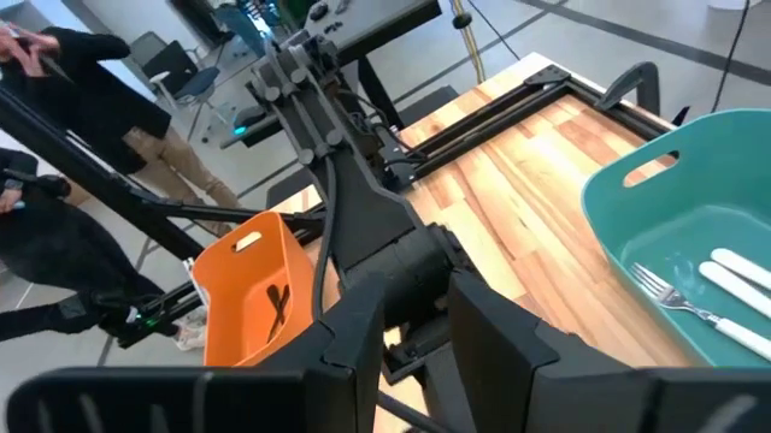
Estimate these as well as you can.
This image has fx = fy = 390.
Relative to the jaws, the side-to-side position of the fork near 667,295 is 0.283 metres to the right.
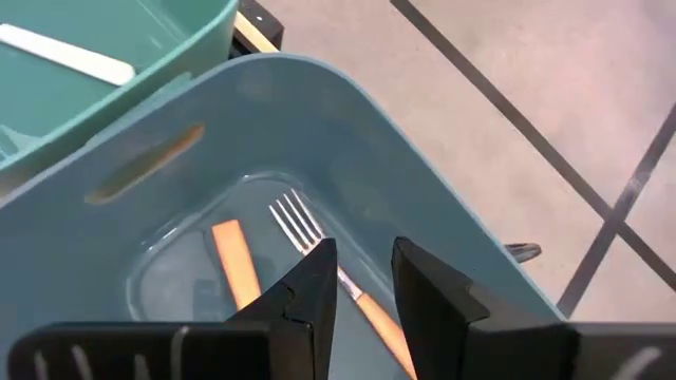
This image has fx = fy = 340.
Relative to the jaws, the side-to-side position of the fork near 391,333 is 0.030 metres to the right.
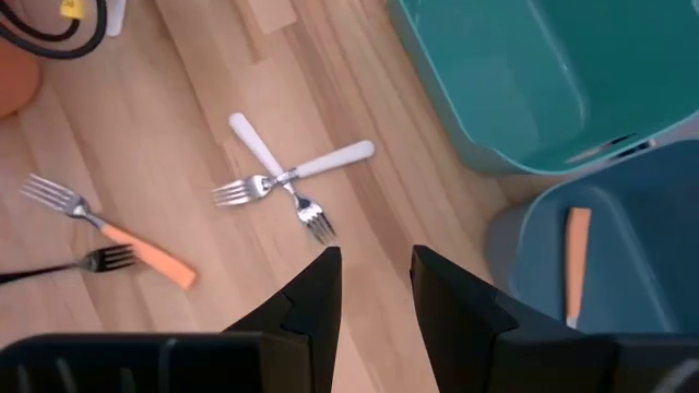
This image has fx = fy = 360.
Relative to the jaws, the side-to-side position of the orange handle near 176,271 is 0.182 metres to the left.
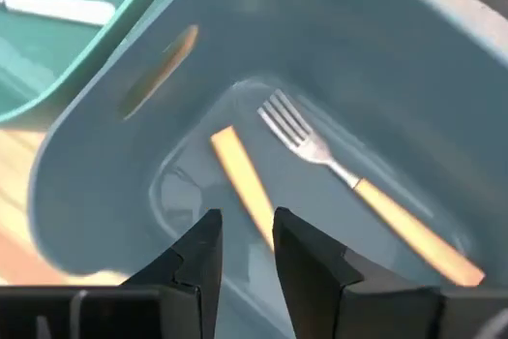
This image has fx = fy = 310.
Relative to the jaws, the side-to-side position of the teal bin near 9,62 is 0.181 metres to the left.
